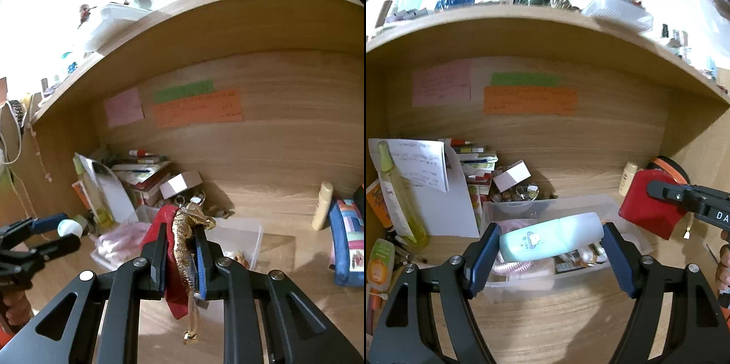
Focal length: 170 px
the white sheet near 445,201 depth from viewpoint: 0.268 meters
distance camera to the pale mint tube near 551,237: 0.104 meters
the red pouch near 647,209 z-depth: 0.161 meters
